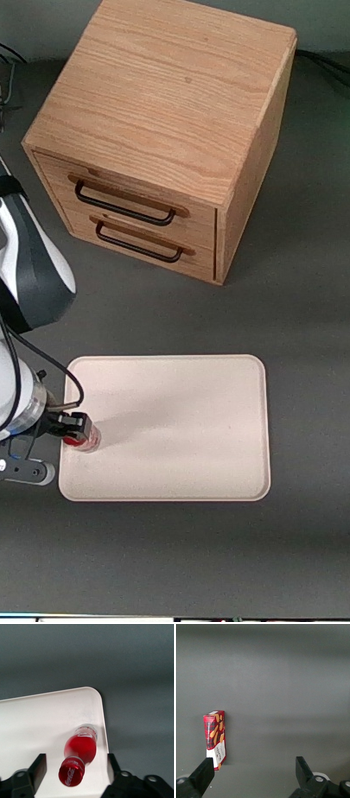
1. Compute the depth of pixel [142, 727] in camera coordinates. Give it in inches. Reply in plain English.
Its depth is about 13 inches.
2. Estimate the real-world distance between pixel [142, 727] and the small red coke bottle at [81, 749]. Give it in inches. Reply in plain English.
Roughly 7 inches.
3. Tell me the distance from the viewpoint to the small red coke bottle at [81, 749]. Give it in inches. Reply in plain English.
Roughly 7 inches.
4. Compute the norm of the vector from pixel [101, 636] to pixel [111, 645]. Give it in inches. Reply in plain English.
It's about 1 inch.
